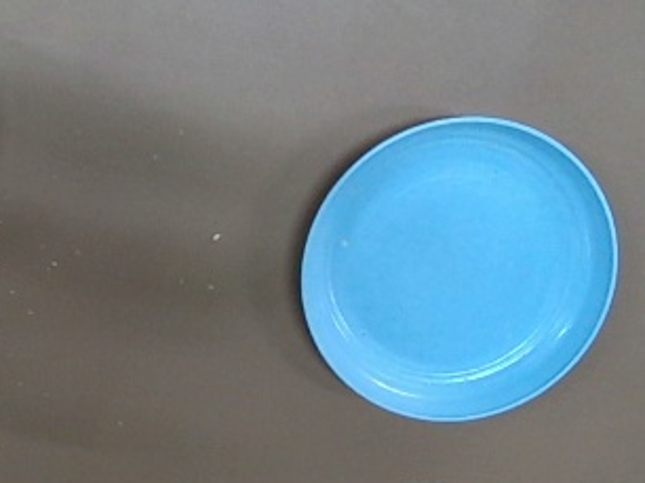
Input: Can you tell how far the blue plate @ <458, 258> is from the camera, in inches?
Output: 20.5
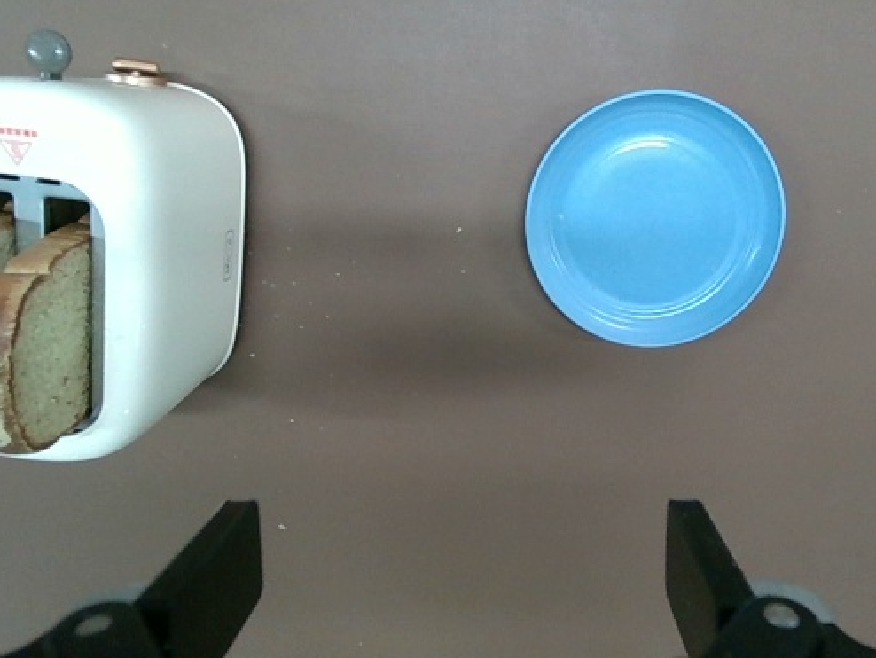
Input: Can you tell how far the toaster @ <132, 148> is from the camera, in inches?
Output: 14.8
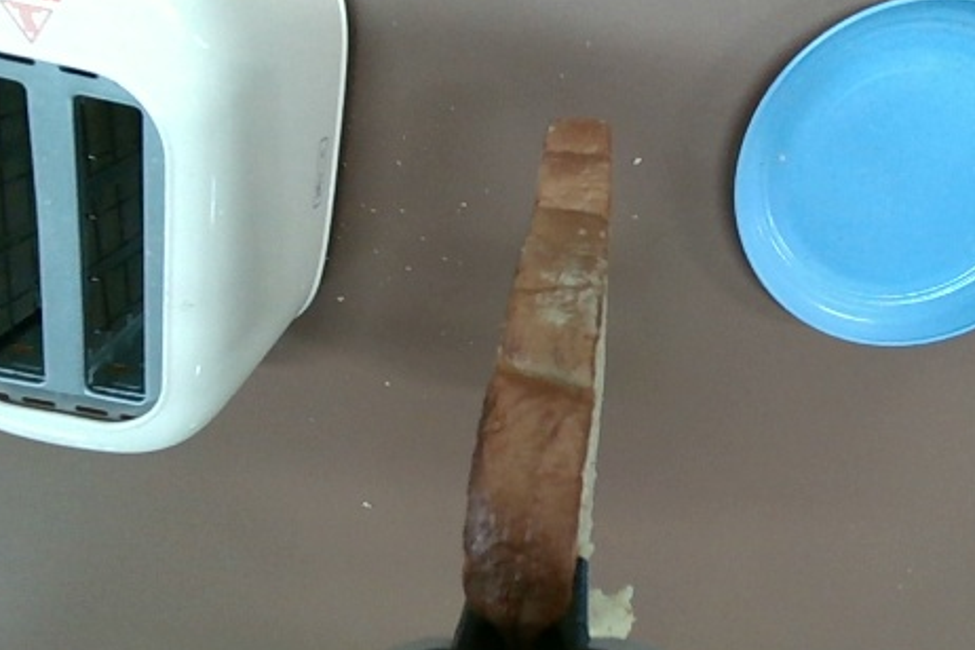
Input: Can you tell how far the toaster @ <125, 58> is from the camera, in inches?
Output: 11.1
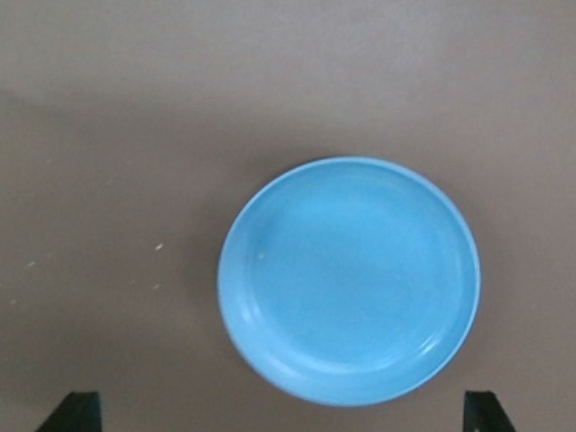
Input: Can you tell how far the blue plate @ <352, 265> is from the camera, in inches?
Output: 19.0
